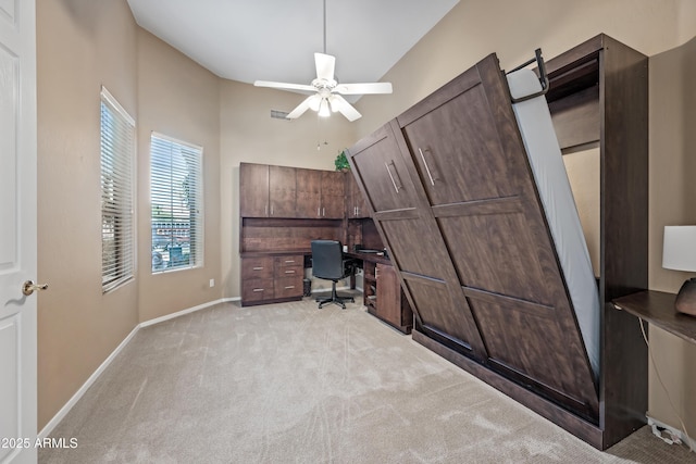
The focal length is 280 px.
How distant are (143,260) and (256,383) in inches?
88.8

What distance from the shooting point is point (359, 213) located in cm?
469

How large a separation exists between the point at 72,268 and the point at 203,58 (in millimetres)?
3325

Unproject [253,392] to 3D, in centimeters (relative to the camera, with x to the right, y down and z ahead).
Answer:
(-69, 117, 205)

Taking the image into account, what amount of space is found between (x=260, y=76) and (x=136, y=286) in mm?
3441

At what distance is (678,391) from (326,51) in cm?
444

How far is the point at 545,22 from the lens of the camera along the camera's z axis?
215cm

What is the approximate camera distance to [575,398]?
1.67 metres

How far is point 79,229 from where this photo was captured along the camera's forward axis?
81.8 inches

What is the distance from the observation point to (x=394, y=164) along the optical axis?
202 cm

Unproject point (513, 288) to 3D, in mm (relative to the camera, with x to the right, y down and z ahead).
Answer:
(1005, 343, 1706)

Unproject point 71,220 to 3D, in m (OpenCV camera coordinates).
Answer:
(-1.94, -0.08, 1.97)

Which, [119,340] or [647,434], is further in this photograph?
[119,340]

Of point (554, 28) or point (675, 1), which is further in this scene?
point (554, 28)

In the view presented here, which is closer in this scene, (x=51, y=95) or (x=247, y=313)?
(x=51, y=95)

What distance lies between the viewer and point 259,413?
182cm

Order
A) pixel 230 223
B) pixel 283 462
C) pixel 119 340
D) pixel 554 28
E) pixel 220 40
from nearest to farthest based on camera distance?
pixel 283 462 → pixel 554 28 → pixel 119 340 → pixel 220 40 → pixel 230 223

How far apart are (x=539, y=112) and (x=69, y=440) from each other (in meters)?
3.00

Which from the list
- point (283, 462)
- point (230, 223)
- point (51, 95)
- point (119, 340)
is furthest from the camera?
point (230, 223)

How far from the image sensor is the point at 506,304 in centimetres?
179

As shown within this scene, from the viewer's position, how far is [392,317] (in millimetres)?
3344

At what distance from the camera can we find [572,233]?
53.7 inches

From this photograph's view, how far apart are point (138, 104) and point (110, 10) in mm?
942
